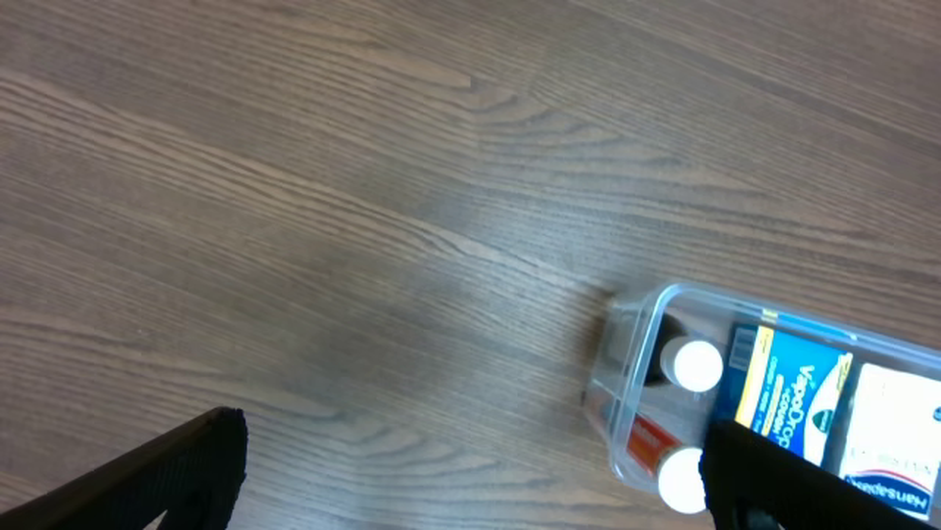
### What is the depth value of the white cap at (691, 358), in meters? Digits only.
0.276

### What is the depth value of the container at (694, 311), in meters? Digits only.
0.398

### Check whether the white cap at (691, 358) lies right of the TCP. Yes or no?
yes

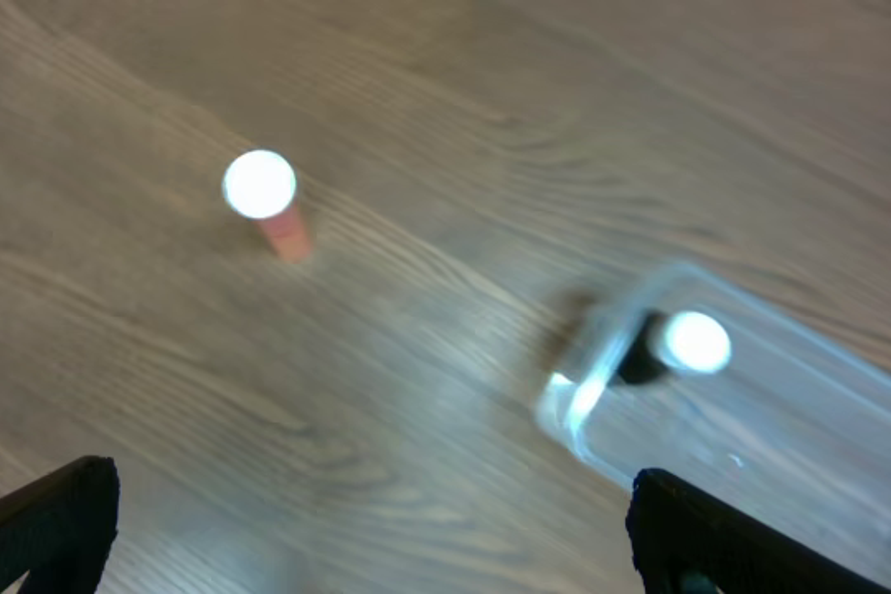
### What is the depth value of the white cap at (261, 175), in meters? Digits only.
0.271

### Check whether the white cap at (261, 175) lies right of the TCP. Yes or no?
no

